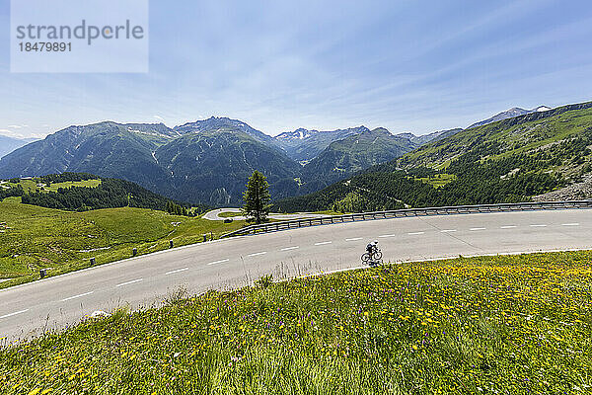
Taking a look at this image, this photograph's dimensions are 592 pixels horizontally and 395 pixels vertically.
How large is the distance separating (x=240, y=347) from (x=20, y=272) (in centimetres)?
3481

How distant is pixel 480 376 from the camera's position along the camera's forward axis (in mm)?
3449

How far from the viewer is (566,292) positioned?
22.8ft

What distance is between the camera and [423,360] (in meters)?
4.04

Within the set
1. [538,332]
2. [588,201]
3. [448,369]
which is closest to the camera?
[448,369]

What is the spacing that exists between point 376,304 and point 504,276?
6.56m

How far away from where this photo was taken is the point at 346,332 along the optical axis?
5.24 m

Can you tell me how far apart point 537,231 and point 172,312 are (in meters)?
28.5

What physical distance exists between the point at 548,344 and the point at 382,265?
27.9 feet

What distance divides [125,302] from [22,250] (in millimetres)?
42062

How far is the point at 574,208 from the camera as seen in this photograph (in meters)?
28.9

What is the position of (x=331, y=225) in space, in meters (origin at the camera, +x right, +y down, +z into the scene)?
(4.14, 3.32, 27.42)

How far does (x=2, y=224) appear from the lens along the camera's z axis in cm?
5300

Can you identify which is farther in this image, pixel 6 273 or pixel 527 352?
pixel 6 273

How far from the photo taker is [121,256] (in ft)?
66.6

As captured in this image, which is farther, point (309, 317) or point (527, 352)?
point (309, 317)

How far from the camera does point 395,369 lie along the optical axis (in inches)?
149

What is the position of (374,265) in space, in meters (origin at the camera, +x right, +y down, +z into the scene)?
(4.70, 4.05, 13.89)

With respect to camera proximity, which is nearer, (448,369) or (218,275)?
(448,369)

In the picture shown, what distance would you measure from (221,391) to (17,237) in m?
63.9

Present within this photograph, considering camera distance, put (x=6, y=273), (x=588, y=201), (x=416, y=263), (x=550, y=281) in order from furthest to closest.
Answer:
(x=588, y=201) → (x=6, y=273) → (x=416, y=263) → (x=550, y=281)

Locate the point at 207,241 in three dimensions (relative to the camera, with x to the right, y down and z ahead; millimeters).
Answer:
(-9127, 4538, 23984)

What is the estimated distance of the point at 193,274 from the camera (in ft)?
50.0
